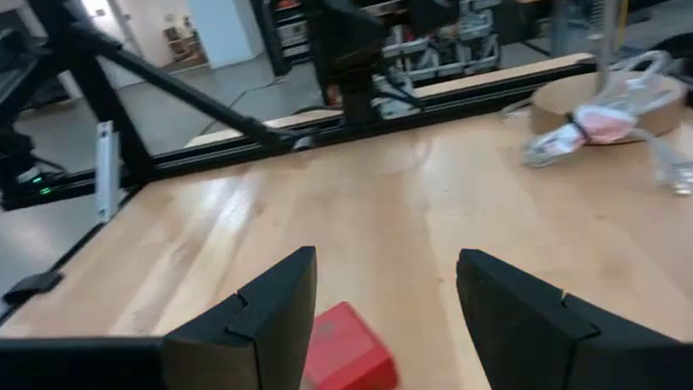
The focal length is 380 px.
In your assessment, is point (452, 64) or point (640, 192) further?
point (452, 64)

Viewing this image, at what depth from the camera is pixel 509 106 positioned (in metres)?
0.502

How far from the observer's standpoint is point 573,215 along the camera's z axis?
0.992 ft

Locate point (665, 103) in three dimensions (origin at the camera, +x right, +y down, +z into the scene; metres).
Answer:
(0.304, -0.088, 0.354)

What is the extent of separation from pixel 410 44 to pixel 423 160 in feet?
5.701

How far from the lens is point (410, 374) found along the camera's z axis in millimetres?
222

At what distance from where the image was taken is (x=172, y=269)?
1.234ft

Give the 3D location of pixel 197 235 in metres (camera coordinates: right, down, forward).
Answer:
(-0.168, 0.046, 0.424)

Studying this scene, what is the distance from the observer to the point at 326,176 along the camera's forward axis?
47.2 centimetres

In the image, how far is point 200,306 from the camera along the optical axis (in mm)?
318

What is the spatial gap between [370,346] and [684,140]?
0.364 m

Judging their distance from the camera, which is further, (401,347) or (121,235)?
(121,235)

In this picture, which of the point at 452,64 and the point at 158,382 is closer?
the point at 158,382

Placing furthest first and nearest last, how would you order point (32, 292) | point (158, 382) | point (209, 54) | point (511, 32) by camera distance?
point (209, 54) > point (511, 32) > point (32, 292) > point (158, 382)

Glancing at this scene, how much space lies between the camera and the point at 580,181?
0.340 m

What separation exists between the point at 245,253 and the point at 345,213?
0.107 meters

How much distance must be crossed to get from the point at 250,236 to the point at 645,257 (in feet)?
1.098

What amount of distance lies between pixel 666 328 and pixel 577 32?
9.281ft

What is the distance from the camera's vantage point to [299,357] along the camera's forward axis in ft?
0.281

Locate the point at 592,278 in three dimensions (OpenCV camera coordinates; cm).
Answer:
(16.3, 5.6, 24.7)

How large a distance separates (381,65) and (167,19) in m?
5.293

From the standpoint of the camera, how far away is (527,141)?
424 mm

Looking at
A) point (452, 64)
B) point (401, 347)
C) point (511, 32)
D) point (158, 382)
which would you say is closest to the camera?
point (158, 382)
